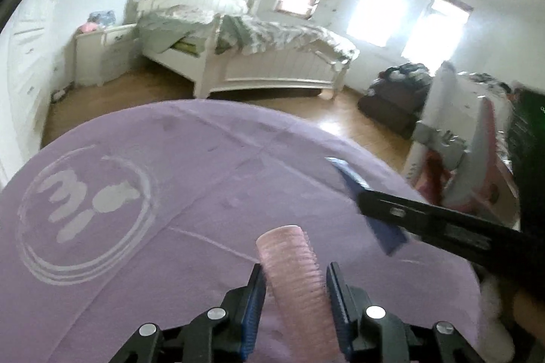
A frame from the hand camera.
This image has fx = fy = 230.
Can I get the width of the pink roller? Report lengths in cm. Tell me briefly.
2.5 cm, roughly.

